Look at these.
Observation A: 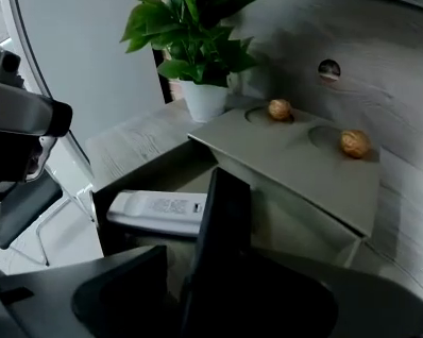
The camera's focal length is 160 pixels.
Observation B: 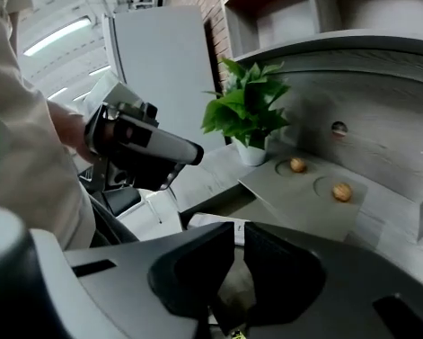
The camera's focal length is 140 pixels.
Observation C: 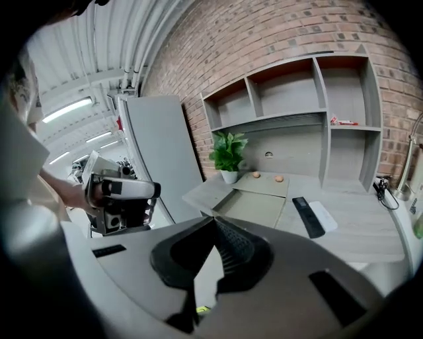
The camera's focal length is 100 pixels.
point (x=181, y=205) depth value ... 984 millimetres
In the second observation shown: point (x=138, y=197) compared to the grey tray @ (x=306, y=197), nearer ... The grey tray @ (x=306, y=197)
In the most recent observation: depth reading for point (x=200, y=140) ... 997 millimetres
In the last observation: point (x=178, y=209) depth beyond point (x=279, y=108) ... 536 millimetres
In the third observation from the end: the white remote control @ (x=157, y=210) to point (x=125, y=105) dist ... 721 millimetres
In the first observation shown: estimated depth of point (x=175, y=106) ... 453 millimetres
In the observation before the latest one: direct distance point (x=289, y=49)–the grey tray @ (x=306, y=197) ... 355 millimetres
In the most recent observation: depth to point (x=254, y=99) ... 401 millimetres
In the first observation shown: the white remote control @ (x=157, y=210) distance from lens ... 162 millimetres
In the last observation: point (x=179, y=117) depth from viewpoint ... 886 millimetres
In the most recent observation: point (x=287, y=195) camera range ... 375 millimetres
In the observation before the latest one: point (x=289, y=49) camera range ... 225 millimetres
